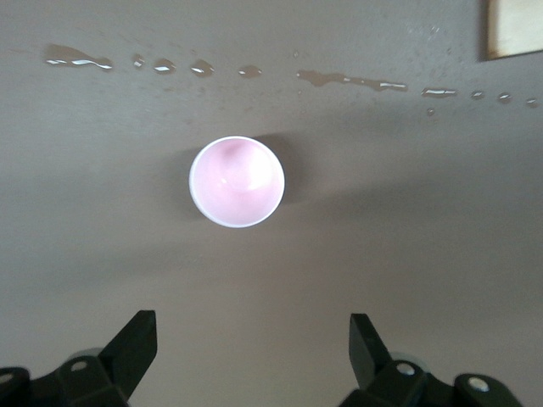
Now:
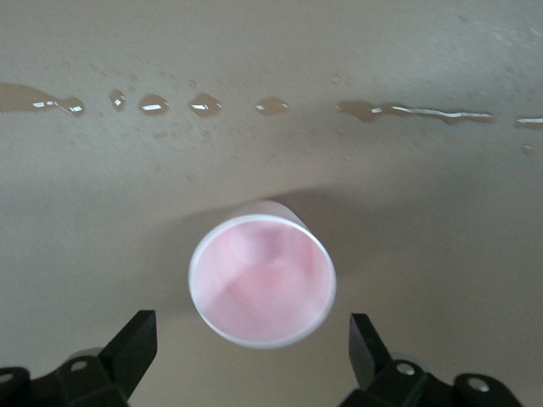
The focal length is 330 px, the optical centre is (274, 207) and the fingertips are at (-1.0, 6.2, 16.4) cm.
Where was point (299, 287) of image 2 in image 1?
[263, 198]
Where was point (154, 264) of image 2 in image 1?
[161, 188]
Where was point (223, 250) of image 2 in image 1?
[212, 170]
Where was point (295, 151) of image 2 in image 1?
[266, 105]
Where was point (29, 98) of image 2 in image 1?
[72, 57]
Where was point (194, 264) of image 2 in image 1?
[192, 172]
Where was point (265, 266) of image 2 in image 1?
[242, 189]
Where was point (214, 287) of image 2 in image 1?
[206, 193]
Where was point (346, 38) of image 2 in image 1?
[304, 25]
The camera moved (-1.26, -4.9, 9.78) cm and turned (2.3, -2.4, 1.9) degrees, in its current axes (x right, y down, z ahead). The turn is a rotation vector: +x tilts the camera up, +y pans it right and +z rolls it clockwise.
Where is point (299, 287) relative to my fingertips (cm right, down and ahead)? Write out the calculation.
Same point in image 1: (263, 198)
Lens distortion: small
Corrected for the turn = (263, 198) rotated by (-2.3, 2.4, -1.9) degrees = (277, 211)
Parallax in y = 211 − 287 = -76 px
Pixels from centre = 211 − 207 = 4 px
Depth = (focal length × move down − pixels from centre × move ahead) ÷ parallax = (330 × (-4.9) − 4 × 9.78) ÷ (-76) = (-1617 − 39.12) ÷ (-76) = -1656.12 ÷ (-76) = 21.8 cm
Right of the camera = (x − centre x) × depth ÷ focal length = (299 − 274) × 21.8 ÷ 330 = 1.7 cm
Down from the camera = (y − centre y) × depth ÷ focal length = (287 − 207) × 21.8 ÷ 330 = 5.3 cm
From the fingertips = (right, down, depth) − fingertips = (1.7, 5.3, 21.8) − (-1.0, 6.2, 16.4) = (2.7, -0.9, 5.4) cm
If I closed now, would that point be between the fingertips? no
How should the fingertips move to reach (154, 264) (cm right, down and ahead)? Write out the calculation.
Same point in image 1: (161, 188)
Lens distortion: small
Corrected for the turn = (161, 188) rotated by (-2.3, 2.4, -1.9) degrees = (176, 205)
Parallax in y = 205 − 264 = -59 px
Pixels from centre = 205 − 207 = -2 px
Depth = (focal length × move down − pixels from centre × move ahead) ÷ parallax = (330 × (-4.9) − (-2) × 9.78) ÷ (-59) = (-1617 − (-19.56)) ÷ (-59) = -1597.44 ÷ (-59) = 27.1 cm
Right of the camera = (x − centre x) × depth ÷ focal length = (154 − 274) × 27.1 ÷ 330 = -9.9 cm
Down from the camera = (y − centre y) × depth ÷ focal length = (264 − 207) × 27.1 ÷ 330 = 4.7 cm
From the fingertips = (right, down, depth) − fingertips = (-9.9, 4.7, 27.1) − (-1.0, 6.2, 16.4) = (-8.9, -1.5, 10.7) cm
If I closed now, would that point be between the fingertips? no
